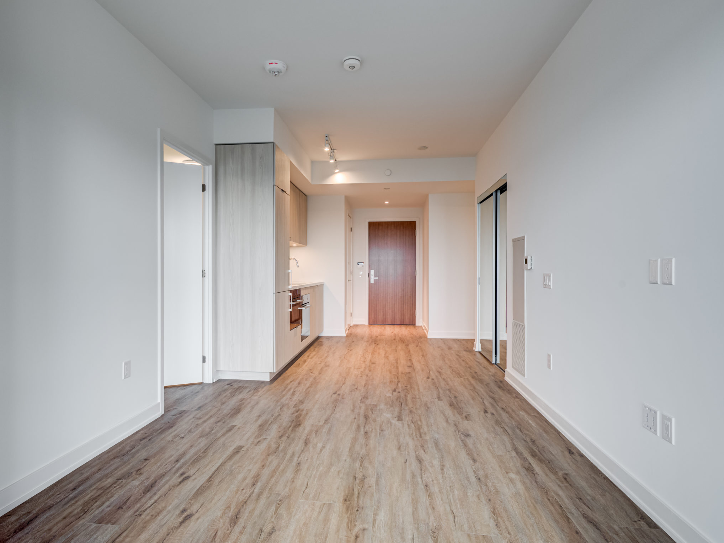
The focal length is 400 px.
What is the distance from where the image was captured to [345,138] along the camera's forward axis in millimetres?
4656

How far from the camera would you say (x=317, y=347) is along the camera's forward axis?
553 cm

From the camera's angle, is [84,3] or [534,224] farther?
[534,224]

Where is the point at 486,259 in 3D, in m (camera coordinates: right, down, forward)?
(1.58, -0.15, 5.28)

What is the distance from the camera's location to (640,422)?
6.29ft

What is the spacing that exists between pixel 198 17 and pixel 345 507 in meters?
2.84

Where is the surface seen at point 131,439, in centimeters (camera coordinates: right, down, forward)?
(-148, 107, 244)

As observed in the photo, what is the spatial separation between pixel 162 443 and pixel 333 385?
5.43 feet

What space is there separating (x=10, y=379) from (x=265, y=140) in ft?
9.23

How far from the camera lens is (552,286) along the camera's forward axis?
292cm

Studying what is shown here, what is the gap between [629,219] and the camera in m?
2.02

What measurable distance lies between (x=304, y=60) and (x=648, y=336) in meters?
2.71

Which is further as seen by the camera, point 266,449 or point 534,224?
point 534,224

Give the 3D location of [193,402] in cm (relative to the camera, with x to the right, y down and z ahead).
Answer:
(-139, 107, 317)

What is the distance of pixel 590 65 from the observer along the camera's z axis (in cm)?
240

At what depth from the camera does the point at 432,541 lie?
5.22 feet

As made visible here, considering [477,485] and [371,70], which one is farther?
[371,70]

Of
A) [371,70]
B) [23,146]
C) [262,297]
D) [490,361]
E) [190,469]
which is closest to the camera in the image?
[23,146]

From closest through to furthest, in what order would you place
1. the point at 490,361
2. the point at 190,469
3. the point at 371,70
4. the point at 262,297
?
the point at 190,469 → the point at 371,70 → the point at 262,297 → the point at 490,361

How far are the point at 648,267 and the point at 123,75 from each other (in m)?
3.12

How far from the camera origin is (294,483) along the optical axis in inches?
78.2

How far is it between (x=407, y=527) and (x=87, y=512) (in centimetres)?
140

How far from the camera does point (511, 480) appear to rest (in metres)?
2.08
